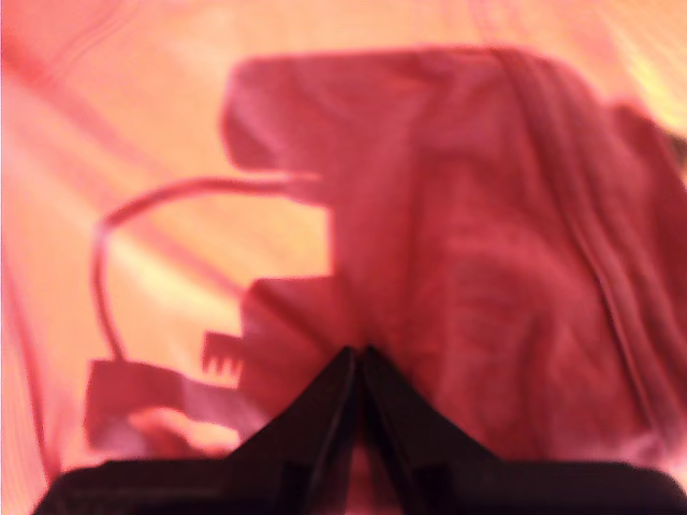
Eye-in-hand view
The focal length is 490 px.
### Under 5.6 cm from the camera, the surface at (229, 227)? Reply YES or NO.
NO

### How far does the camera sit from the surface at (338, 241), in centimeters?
Looks like 13.4 cm.

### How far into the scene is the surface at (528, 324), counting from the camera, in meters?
It's 0.123 m away.

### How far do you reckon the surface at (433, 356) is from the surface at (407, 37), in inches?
Close to 3.3 in.

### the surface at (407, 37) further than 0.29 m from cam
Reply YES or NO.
NO

